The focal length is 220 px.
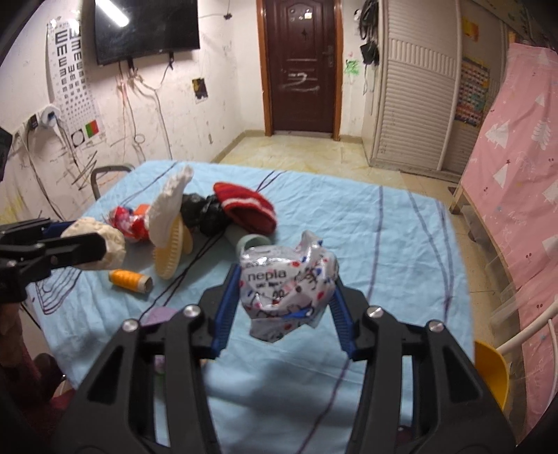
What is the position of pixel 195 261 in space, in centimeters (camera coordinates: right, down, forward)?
(-8.9, 4.1, 20.4)

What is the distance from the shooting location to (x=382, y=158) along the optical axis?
5.893 feet

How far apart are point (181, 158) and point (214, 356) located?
5.447 feet

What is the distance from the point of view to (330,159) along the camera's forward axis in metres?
1.985

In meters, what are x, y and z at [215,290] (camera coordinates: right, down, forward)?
(-0.031, 0.032, 0.092)

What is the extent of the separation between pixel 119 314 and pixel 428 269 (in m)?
0.311

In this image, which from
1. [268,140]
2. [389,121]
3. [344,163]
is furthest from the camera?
[268,140]

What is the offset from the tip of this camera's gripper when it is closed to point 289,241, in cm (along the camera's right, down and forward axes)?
(0.6, -1.5, 9.1)

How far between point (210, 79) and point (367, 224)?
2.007 metres

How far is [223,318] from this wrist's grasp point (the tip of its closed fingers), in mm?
57

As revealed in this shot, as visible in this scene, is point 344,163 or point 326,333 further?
point 344,163

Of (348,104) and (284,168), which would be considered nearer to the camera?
(284,168)

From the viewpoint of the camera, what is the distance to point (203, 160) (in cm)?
176.7

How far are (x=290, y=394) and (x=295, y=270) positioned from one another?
9.5 centimetres

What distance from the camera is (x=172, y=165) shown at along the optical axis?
0.373 m

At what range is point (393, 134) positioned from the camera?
1.611m

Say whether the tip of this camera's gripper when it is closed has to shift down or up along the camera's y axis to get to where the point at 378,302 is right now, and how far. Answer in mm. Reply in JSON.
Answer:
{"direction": "down", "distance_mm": 34}

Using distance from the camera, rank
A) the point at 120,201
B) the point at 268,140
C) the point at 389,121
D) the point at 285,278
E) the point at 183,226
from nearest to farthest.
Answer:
the point at 285,278 → the point at 183,226 → the point at 120,201 → the point at 389,121 → the point at 268,140

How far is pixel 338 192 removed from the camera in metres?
0.274

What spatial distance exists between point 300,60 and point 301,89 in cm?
35.2

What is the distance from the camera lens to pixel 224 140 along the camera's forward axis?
2.096m

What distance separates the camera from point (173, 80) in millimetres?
1136

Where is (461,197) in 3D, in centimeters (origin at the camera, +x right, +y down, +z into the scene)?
(136.1, -17.6, 120.4)

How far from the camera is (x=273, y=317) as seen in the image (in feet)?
0.301

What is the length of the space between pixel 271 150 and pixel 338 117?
0.862 m

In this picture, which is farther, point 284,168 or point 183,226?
point 284,168

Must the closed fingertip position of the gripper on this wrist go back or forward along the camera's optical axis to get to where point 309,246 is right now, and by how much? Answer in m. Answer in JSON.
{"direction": "back", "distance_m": 0.022}
